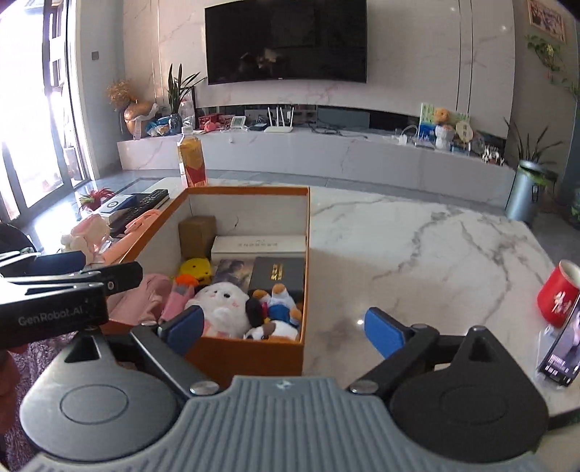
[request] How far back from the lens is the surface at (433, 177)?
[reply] 1.64 m.
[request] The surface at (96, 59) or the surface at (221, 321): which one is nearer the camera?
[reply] The surface at (221, 321).
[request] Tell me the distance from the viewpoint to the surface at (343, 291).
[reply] 0.40 m.
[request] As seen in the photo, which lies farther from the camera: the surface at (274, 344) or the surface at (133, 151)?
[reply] The surface at (133, 151).
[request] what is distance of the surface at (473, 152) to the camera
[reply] 1.55 m.
